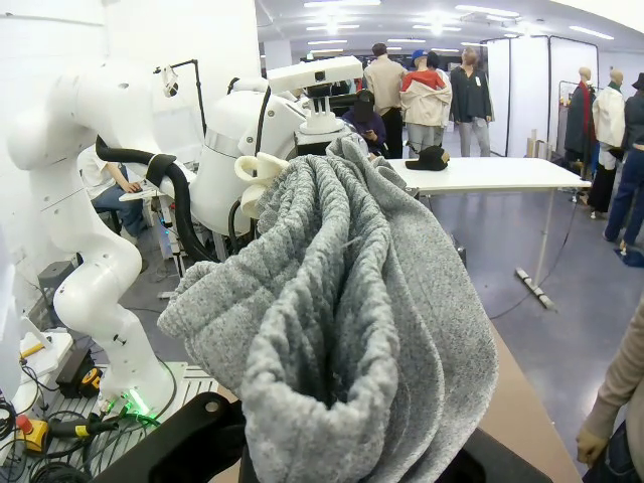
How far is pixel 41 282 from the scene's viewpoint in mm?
2076

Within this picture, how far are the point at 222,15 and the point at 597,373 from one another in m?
4.338

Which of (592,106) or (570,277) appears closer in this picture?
(570,277)

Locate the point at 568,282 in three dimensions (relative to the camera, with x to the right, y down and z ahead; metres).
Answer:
(1.787, 0.220, 2.236)

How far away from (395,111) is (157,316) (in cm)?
322.9

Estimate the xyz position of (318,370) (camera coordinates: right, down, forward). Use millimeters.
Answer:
(-1, 29, 87)

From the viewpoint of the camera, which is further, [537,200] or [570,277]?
[537,200]

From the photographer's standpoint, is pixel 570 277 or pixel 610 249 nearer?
pixel 570 277

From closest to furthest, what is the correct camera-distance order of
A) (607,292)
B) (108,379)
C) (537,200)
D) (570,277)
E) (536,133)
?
(108,379)
(607,292)
(570,277)
(537,200)
(536,133)

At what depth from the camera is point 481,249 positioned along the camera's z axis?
282.8cm

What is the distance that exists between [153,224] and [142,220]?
12.5cm

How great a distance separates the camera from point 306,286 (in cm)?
8.8

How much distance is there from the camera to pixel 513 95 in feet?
15.842

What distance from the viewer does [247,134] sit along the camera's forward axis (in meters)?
0.326

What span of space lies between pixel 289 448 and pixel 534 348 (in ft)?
6.934

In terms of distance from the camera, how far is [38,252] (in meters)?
2.324

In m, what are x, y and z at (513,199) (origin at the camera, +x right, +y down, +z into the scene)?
(2.186, -0.597, 3.761)

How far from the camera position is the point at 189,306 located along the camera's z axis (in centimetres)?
9.5

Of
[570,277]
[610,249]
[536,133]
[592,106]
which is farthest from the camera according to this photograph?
[536,133]

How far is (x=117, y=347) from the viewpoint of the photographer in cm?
65.9

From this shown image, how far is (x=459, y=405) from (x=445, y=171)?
1.986 meters

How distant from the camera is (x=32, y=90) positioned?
2.076 meters

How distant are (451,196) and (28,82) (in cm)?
437.5
